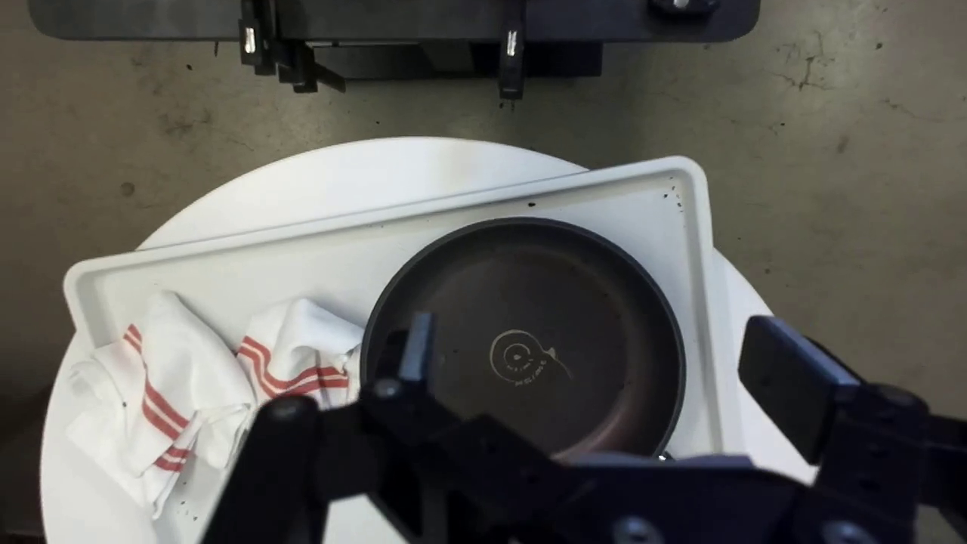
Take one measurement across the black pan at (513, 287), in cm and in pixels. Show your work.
Real size ≈ 29.2 cm
Opposite edges: (394, 276), (684, 386)
Size in pixels = √((684 - 394)² + (386 - 276)²) = 310 px
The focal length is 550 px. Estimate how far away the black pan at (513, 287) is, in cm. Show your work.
Distance = focal length × real size / size in pixels = 550 × 29.2 / 310 = 51.8 cm
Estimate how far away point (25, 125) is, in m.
1.384
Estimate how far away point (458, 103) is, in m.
1.296
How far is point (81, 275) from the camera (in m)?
0.568
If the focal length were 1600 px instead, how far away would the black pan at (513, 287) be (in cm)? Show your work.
Distance = focal length × real size / size in pixels = 1600 × 29.2 / 310 = 150.7 cm
